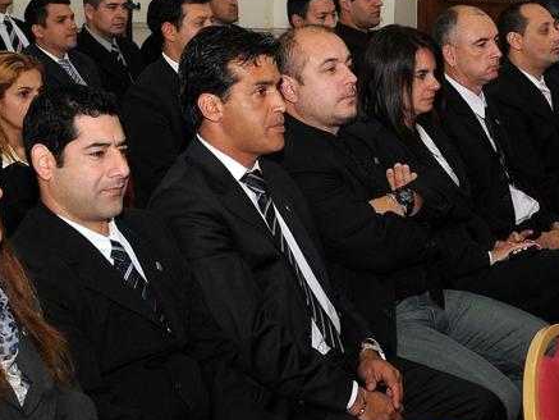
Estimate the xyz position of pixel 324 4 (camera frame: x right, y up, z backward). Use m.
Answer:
(0.25, 1.13, -6.35)

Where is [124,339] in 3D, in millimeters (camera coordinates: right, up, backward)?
(-313, -263, -2343)

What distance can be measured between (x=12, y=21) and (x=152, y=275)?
14.9ft

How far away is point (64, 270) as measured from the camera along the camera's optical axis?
230cm

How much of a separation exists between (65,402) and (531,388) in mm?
814

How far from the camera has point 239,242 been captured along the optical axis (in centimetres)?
274

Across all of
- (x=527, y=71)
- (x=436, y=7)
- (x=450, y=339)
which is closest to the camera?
(x=450, y=339)

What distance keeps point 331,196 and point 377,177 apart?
0.94 ft

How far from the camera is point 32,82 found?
383cm

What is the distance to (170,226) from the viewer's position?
8.83 feet

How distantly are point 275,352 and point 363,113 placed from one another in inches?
49.2

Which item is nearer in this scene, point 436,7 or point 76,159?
point 76,159

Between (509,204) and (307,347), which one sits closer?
(307,347)

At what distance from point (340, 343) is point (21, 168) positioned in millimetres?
1264

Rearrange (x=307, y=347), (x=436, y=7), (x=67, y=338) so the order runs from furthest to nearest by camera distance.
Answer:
1. (x=436, y=7)
2. (x=307, y=347)
3. (x=67, y=338)

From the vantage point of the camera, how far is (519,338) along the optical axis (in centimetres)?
332

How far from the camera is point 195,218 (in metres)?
2.68

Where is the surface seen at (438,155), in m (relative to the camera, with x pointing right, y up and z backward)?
(0.53, 0.18, -3.79)

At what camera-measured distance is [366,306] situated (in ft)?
10.3

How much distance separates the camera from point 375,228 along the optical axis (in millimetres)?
3099

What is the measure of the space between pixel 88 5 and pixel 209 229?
3949 millimetres

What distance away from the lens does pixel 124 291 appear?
2.36m

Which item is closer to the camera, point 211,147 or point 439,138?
point 211,147
